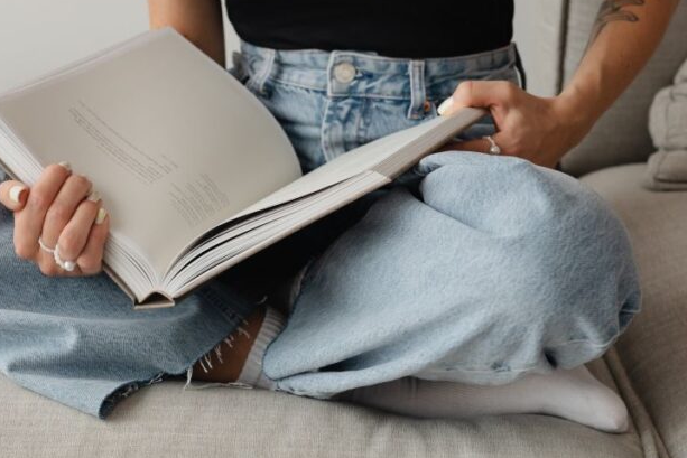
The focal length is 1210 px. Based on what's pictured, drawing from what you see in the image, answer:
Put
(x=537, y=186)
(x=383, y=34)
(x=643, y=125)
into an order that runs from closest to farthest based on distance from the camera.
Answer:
(x=537, y=186) < (x=383, y=34) < (x=643, y=125)

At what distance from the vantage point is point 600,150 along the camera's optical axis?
1.63m

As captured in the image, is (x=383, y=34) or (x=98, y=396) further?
(x=383, y=34)

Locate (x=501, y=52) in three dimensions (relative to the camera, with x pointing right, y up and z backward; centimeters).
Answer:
(16, 18, -123)

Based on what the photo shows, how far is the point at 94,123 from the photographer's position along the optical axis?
40.1 inches

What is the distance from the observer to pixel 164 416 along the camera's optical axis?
1.01 meters

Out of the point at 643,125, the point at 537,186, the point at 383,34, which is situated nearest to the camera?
the point at 537,186

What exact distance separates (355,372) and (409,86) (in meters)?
0.31

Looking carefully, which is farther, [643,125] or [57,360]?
[643,125]

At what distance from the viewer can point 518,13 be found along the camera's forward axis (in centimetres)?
198

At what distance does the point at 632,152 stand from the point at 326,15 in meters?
0.61

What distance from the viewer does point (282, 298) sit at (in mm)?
1165

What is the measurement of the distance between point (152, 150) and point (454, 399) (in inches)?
13.2

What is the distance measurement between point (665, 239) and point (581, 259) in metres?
0.46

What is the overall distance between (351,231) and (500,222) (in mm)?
178

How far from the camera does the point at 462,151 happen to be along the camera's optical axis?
101cm

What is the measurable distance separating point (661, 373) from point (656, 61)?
1.85 feet

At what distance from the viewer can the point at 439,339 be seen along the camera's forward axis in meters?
0.95

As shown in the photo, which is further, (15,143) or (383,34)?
(383,34)

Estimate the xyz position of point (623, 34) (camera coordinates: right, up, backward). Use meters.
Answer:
(0.28, 0.20, -1.22)

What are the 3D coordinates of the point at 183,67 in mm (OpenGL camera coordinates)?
(-151, 152, -1128)

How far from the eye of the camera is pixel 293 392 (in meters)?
1.05

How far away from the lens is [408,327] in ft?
3.15
